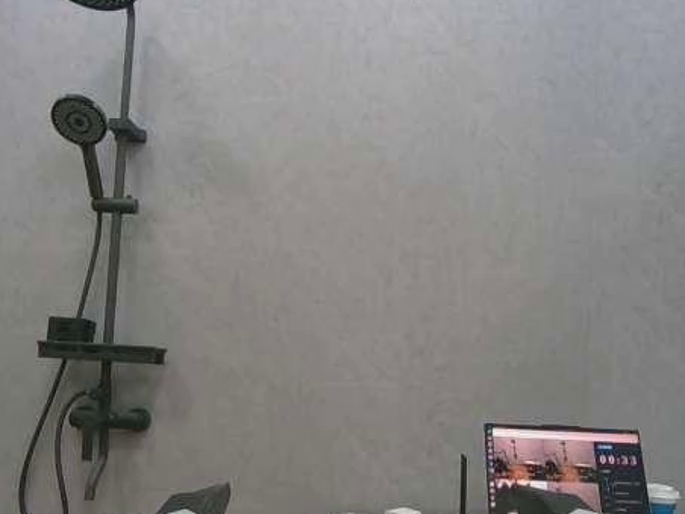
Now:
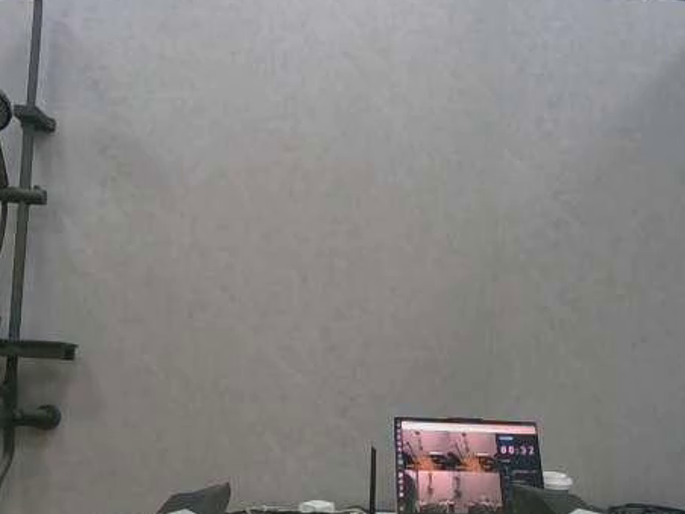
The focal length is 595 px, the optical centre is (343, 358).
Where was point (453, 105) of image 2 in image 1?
[544, 96]
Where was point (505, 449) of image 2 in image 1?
[604, 459]
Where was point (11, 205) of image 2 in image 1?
[105, 215]
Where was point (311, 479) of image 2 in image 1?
[397, 487]
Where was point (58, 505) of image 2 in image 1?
[149, 506]
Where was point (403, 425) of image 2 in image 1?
[495, 432]
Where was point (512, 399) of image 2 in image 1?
[611, 405]
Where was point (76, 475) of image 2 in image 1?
[166, 477]
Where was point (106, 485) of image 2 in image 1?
[194, 488]
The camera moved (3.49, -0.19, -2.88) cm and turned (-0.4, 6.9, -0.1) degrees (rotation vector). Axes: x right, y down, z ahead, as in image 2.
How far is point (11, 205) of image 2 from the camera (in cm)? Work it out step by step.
In image 1: (105, 215)
Lens distortion: small
Corrected for the turn = (105, 215) rotated by (0.4, -6.9, 0.1) degrees = (17, 202)
Disparity in x = 17 - 11 = 6 px, too small to triangulate
Depth ≈ 144.8 cm
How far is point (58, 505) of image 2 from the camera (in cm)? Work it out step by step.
In image 1: (149, 506)
Lens distortion: small
Corrected for the turn = (149, 506) rotated by (0.4, -6.9, 0.1) degrees = (66, 508)
Disparity in x = 66 - 58 = 8 px, too small to triangulate
Depth ≈ 145.4 cm
